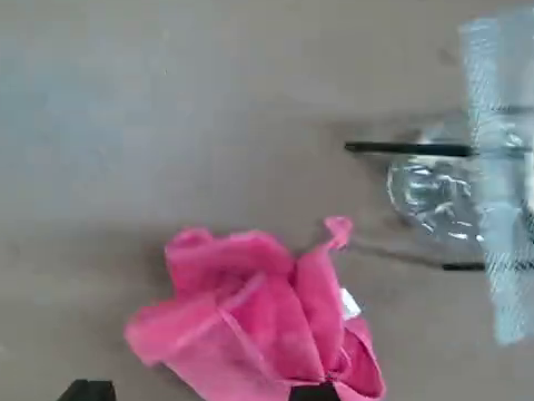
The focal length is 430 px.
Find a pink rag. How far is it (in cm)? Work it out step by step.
Pixel: (250, 328)
Opposite edges: (134, 349), (341, 307)
Size in pixels = √((341 − 134)² + (349 − 307)²) = 211 px
True size ≈ 12.3 cm
Distance = focal length × true size ÷ size in pixels = 430 × 12.3 ÷ 211 = 25.1 cm
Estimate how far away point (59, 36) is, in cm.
24.6
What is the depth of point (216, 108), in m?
0.266
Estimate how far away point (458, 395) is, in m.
0.330
